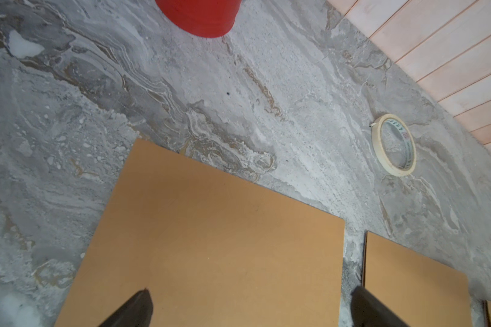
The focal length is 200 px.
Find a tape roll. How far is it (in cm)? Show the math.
Location: (398, 171)
Endpoints: (383, 115), (403, 175)
Size in pixels = √((403 − 383)² + (175 − 115)²) = 63 px
Actual size ≈ 9.0 cm
Distance from the camera = focal length × actual size / size in pixels = 200 × 9.0 / 63 = 28.6 cm
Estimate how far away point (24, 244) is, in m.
0.132
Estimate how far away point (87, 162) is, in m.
0.155
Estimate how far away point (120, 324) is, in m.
0.074
